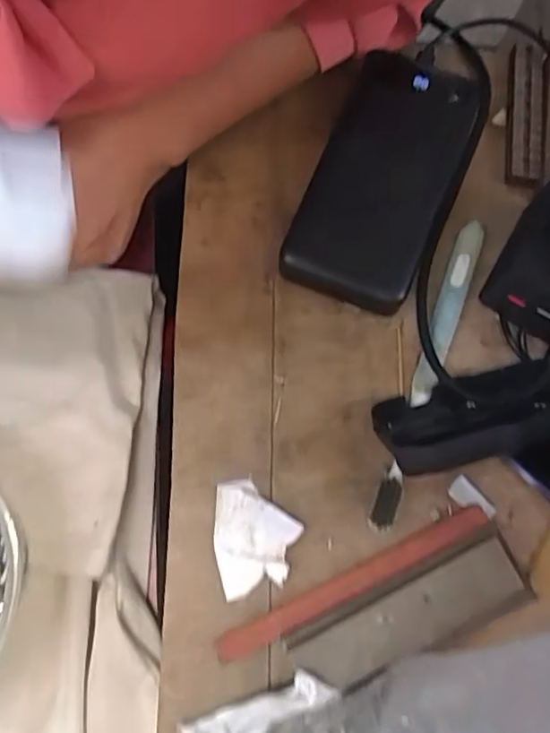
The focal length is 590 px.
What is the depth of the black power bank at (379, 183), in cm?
34.2
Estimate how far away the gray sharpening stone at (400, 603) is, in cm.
27.6
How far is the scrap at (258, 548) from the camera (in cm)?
29.2
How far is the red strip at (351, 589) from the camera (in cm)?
28.1
